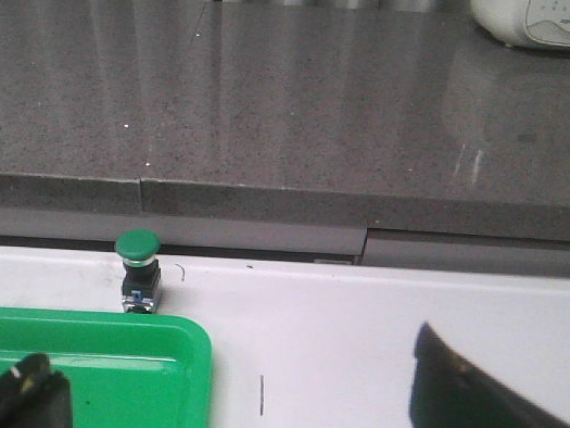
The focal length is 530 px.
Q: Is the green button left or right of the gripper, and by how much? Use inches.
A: left by 3.2
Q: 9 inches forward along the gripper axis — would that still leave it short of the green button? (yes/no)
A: Yes
